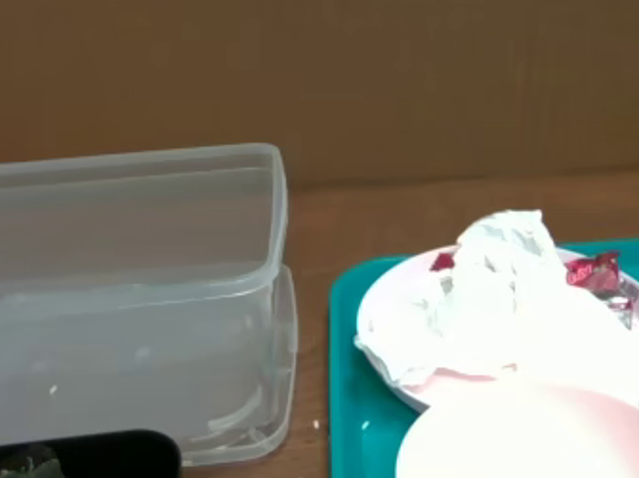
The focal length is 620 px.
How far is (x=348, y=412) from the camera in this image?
333mm

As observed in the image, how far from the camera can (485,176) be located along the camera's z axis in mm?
620

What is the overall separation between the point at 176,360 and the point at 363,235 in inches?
10.41

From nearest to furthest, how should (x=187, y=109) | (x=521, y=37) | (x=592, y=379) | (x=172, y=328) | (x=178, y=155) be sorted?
(x=172, y=328) < (x=592, y=379) < (x=178, y=155) < (x=521, y=37) < (x=187, y=109)

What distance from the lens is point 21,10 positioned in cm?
56.5

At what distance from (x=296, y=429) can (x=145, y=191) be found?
0.659 feet

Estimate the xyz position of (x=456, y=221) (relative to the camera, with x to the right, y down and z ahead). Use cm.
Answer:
(12.0, -1.5, 53.4)

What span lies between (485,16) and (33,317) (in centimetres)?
45.0

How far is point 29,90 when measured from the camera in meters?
0.60

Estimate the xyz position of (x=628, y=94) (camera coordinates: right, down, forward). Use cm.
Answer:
(29.5, -13.9, 57.5)

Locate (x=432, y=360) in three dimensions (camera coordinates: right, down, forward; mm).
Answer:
(64, 69, 346)

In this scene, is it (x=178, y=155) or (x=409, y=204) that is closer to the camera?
(x=178, y=155)

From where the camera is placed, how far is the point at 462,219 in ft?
1.76

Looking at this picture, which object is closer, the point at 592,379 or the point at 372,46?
the point at 592,379

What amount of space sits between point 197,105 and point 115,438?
1.261 feet

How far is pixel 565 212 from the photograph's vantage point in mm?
537

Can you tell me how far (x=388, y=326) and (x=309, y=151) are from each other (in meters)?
0.28

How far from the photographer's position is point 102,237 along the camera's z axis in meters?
0.45

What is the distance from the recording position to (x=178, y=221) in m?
0.45

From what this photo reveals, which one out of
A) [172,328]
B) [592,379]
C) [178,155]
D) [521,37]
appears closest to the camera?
[172,328]

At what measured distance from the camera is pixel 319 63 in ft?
1.89

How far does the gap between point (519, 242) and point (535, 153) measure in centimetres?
25.5
